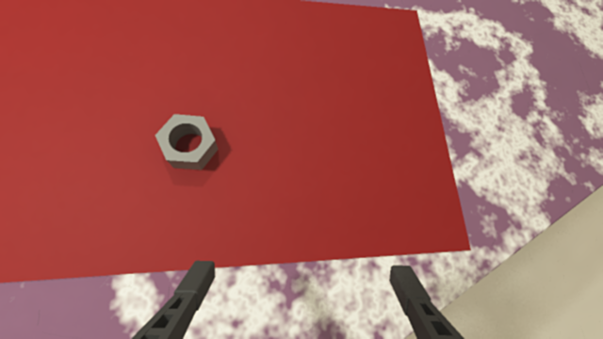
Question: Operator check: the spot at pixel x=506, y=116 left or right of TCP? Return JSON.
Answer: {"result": "right"}

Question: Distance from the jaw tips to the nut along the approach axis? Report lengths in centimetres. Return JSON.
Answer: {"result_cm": 11.5}

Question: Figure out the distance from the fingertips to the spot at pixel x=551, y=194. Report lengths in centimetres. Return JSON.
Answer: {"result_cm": 29.2}

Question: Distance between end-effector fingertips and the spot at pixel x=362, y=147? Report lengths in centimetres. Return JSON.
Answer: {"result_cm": 16.0}

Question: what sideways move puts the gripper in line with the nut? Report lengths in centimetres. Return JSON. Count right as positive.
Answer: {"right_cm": -10.0}

